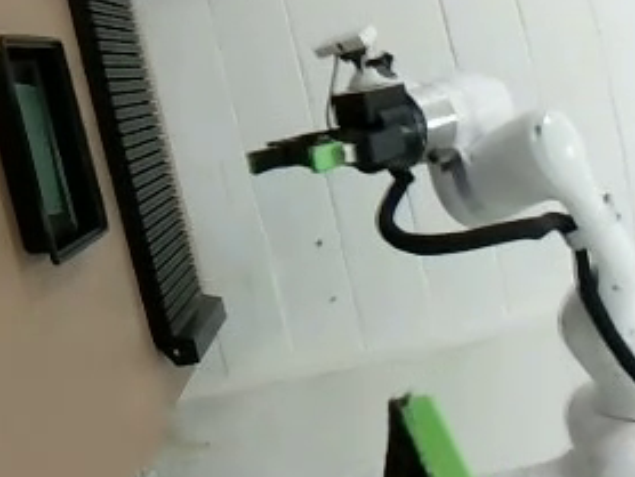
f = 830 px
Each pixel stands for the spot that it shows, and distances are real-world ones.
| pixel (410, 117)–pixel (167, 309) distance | 0.34 m |
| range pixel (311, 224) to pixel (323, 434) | 0.56 m |
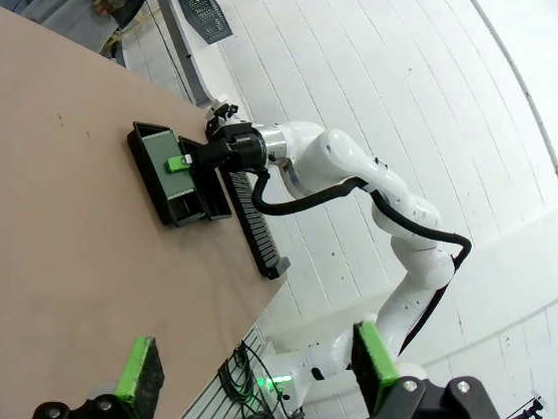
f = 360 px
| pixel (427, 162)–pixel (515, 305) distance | 1.07 m |
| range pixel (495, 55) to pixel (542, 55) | 0.40 m |
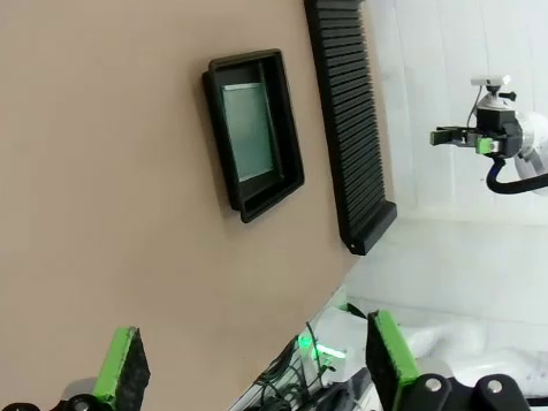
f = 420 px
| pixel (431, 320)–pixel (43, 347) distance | 2.07 m |
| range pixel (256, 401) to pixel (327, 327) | 0.24 m |
